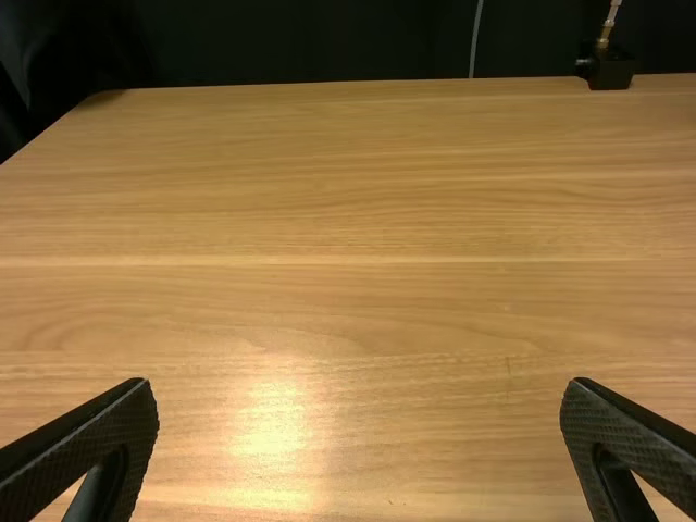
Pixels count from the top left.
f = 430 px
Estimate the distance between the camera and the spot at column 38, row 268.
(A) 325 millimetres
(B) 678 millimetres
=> (A) 325 millimetres
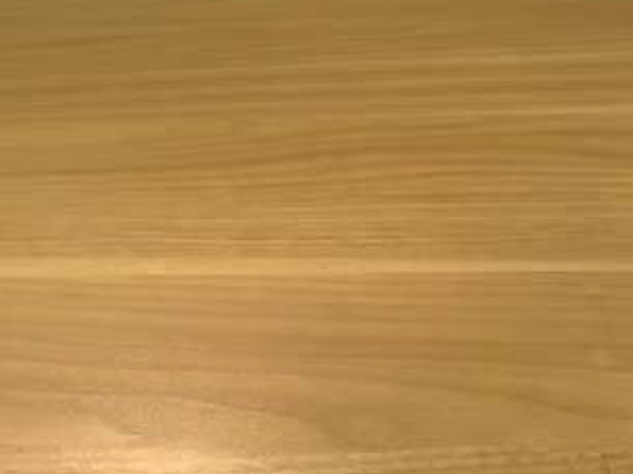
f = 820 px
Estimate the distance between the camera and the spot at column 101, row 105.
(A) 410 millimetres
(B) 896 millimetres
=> (A) 410 millimetres
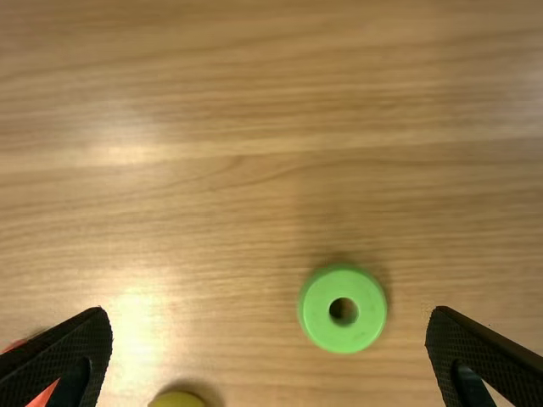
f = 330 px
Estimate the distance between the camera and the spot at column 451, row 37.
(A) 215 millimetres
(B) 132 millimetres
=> (A) 215 millimetres
